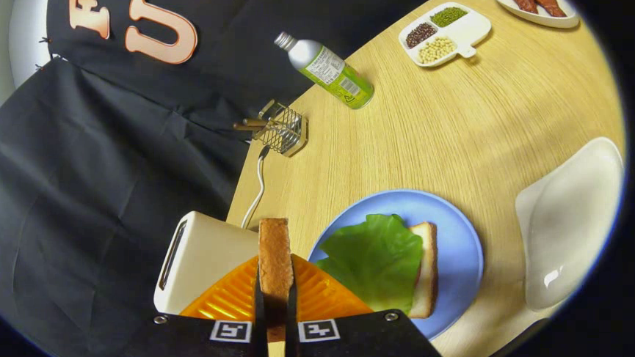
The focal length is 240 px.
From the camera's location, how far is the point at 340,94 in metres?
0.380

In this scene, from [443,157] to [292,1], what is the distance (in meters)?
0.556

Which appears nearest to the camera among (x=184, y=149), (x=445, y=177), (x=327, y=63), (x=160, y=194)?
(x=445, y=177)

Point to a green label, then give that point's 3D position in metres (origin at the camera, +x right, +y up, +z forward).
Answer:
(330, 71), at (0.026, 0.189, 0.341)

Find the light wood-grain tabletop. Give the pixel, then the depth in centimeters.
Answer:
(446, 128), 25.5 centimeters

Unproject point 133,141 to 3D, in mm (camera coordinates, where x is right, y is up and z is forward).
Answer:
(-824, 182, 844)

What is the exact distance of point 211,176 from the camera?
1.035 m

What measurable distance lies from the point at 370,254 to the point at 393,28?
0.525 meters

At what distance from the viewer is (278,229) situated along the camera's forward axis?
13.4cm

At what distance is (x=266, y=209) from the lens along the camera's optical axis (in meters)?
0.516

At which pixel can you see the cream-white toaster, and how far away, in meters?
(200, 256), 0.311 meters

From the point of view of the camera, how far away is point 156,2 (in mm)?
405

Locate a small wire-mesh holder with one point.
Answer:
[283,130]

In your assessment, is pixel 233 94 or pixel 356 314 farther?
pixel 233 94

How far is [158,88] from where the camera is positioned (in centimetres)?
84.1

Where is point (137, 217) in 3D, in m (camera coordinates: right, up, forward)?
(-0.716, -0.203, 0.770)

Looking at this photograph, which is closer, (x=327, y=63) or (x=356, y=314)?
(x=356, y=314)

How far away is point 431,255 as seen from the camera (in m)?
0.188

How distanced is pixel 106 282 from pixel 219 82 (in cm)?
107.9

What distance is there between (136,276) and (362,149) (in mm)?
998

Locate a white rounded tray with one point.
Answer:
(567, 223)

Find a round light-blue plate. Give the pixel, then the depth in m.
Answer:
(457, 238), 0.180 m

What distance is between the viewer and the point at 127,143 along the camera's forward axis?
0.817m
